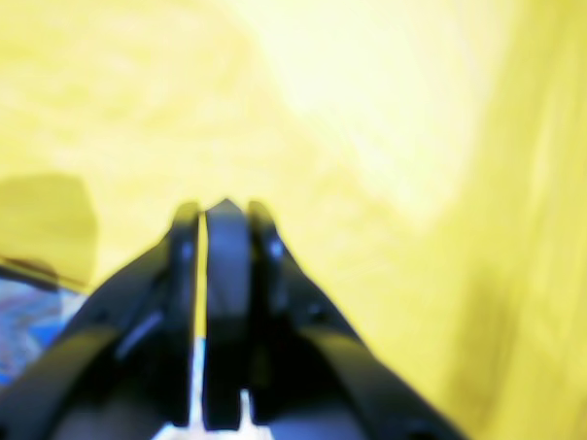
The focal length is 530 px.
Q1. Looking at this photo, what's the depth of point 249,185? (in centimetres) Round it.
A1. 24 centimetres

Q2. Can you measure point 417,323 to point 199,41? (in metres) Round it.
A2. 0.21 metres

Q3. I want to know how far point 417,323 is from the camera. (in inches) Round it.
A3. 13 inches

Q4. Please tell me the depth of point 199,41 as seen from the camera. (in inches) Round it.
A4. 9 inches

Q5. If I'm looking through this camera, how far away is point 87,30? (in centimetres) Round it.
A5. 19 centimetres

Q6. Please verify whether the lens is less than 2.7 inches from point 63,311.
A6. No

